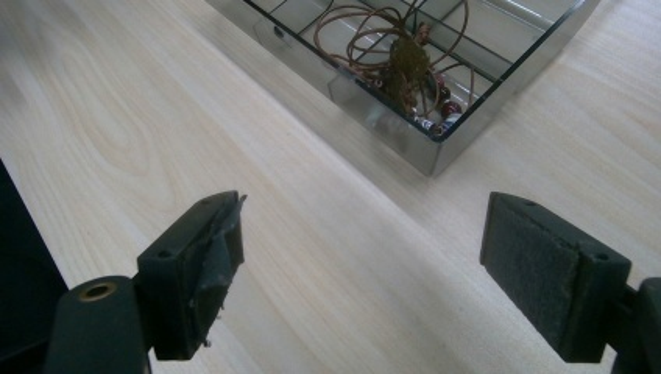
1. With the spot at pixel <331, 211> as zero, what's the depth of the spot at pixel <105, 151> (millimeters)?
About 34 mm
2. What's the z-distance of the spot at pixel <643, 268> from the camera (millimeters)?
About 135 mm
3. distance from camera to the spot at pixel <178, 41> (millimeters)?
About 221 mm
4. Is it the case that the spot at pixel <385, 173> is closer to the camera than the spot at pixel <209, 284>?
No
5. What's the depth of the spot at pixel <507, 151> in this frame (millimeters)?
About 160 mm
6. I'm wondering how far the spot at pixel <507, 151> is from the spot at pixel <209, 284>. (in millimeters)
About 145 mm
